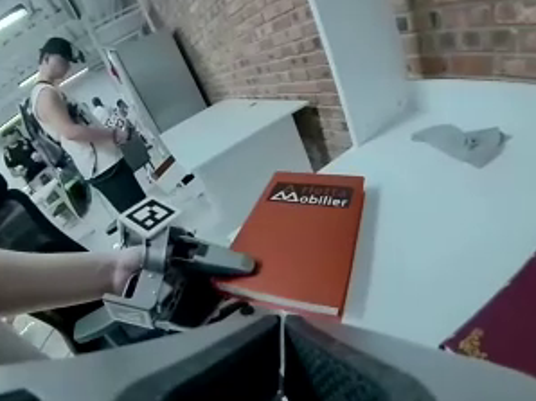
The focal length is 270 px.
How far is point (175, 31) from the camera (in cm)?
218.3
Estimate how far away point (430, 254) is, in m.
0.327
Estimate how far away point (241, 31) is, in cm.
132.9
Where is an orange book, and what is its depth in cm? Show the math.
Pixel: (304, 241)
Endpoints: (241, 227), (354, 249)
Apparent size = √((354 − 241)² + (249 − 227)²) = 115 px
Actual size ≈ 16.9 cm
Depth = focal length × actual size ÷ apparent size = 270 × 16.9 ÷ 115 = 39.7 cm
